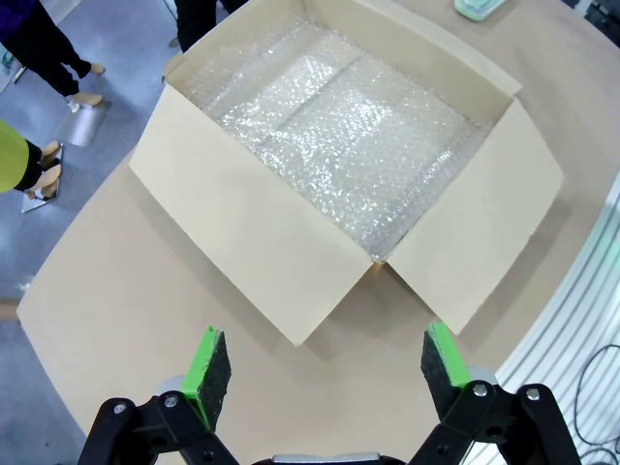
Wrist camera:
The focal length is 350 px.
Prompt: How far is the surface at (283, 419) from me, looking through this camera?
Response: 38.9 cm.

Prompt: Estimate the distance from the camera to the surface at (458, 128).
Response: 42.7 cm.

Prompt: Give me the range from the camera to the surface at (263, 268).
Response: 36.3 cm.

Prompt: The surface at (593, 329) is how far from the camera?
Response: 36.9 cm.

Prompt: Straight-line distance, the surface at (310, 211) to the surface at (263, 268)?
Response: 8.1 cm.

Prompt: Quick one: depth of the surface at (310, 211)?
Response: 33.4 cm.

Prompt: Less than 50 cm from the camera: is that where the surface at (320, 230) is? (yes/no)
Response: Yes.

